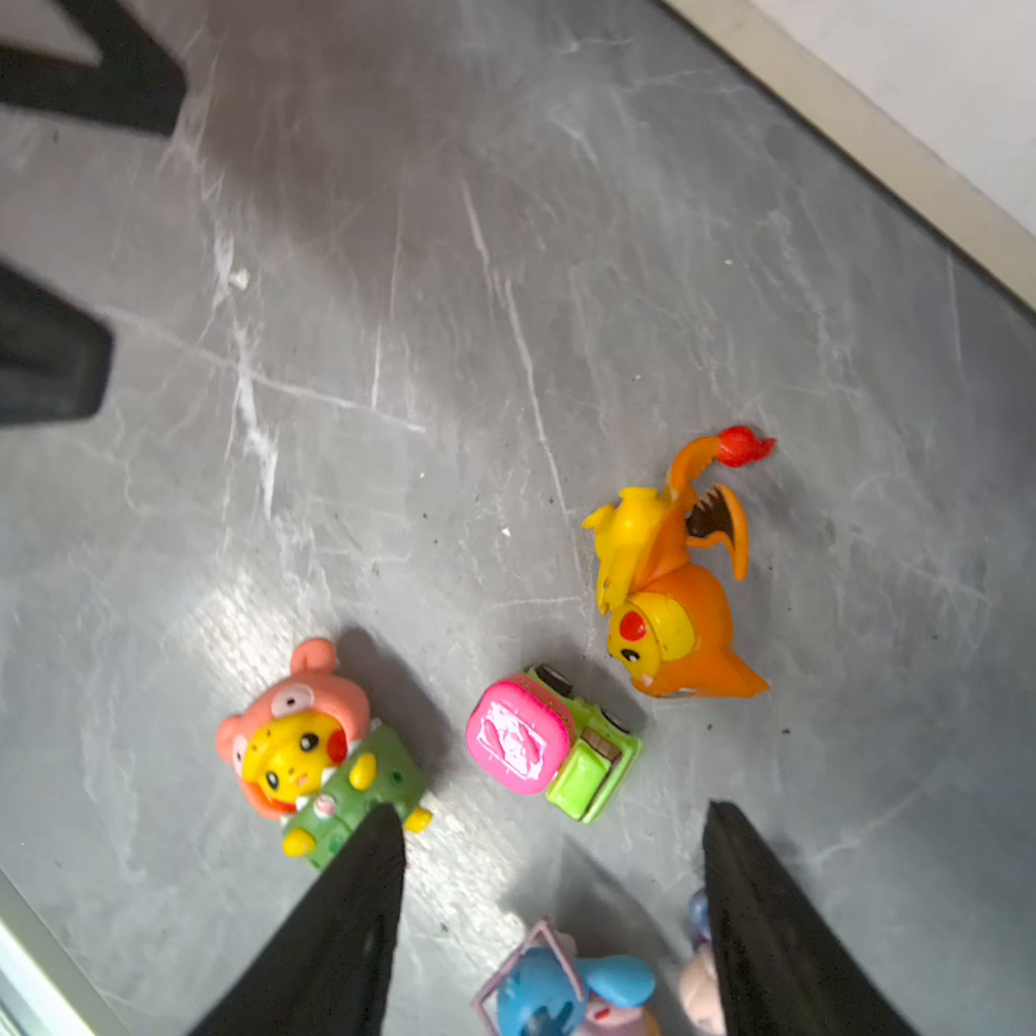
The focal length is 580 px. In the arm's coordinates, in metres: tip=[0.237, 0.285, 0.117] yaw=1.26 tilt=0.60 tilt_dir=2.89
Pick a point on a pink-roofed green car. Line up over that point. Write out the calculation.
Pink-roofed green car: at (552, 740)
Going straight down, the gripper lands at: (569, 730)
Gap right in the image ≈ -0.004 m
Gap up in the image ≈ -0.002 m
Image right, in the arm's axes = (cos(yaw), sin(yaw)) = (cos(1.26), sin(1.26)) = (0.306, 0.952)
Image up, in the arm's axes = (-sin(yaw), cos(yaw)) = (-0.952, 0.306)
Move = gap right * image right + gap up * image up = -0.004 * (0.306, 0.952) + (-0.002) * (-0.952, 0.306) = (0.001, -0.004) m
Target = tip + move = (0.237, 0.285) + (0.001, -0.004) = (0.238, 0.281) m
Length of the move = sqrt(0.001^2 + (-0.004)^2) = 0.004 m
Lined up already (within 0.02 m)? 0.004 < 0.02, so yes
